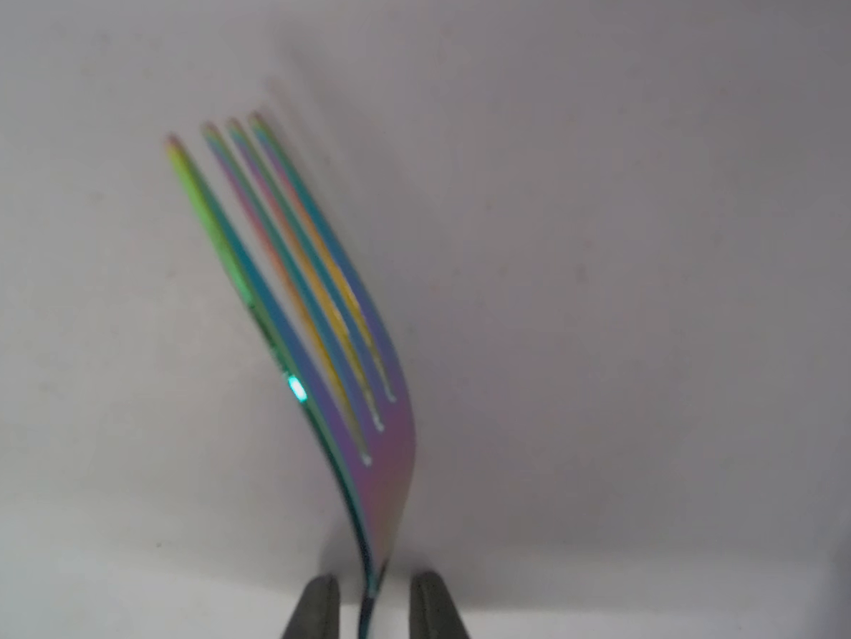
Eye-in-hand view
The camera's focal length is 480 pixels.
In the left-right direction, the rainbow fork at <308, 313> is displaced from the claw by 1.0 cm to the left.
